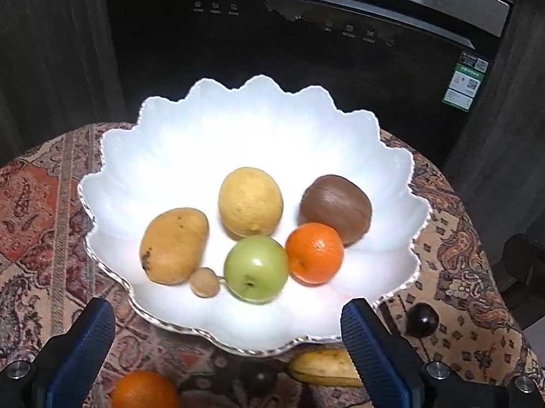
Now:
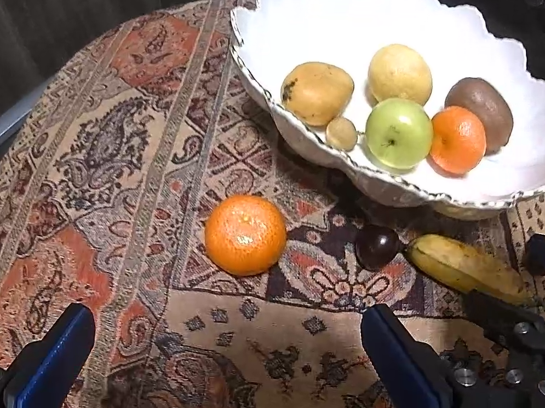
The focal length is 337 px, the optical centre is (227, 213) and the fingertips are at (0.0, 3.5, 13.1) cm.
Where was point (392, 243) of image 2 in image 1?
[270, 375]
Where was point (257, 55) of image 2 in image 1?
[113, 226]
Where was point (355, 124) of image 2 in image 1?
[215, 270]
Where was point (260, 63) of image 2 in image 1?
[115, 234]
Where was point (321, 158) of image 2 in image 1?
[184, 333]
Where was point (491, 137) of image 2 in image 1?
[350, 234]
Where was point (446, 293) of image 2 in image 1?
[334, 390]
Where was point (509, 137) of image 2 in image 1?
[369, 222]
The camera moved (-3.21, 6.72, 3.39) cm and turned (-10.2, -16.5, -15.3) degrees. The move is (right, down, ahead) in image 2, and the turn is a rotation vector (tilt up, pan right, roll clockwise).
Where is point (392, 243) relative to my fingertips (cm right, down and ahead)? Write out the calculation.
Match in image 1: (270, 375)
Lens distortion: too large to triangulate
Estimated depth ≈ 17.6 cm
Right of the camera ≈ 9.5 cm
Down from the camera ≈ 1.7 cm
From the fingertips = (right, down, depth) − fingertips = (9.5, 1.7, 17.6) − (0.0, 3.5, 13.1) = (9.5, -1.8, 4.5) cm
Between the fingers? no
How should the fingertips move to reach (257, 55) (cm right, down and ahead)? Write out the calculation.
Match in image 1: (113, 226)
Lens distortion: too large to triangulate
Estimated depth ≈ 23.1 cm
Right of the camera ≈ 2.3 cm
Down from the camera ≈ -11.8 cm
From the fingertips = (right, down, depth) − fingertips = (2.3, -11.8, 23.1) − (0.0, 3.5, 13.1) = (2.3, -15.3, 10.0) cm
Between the fingers? no
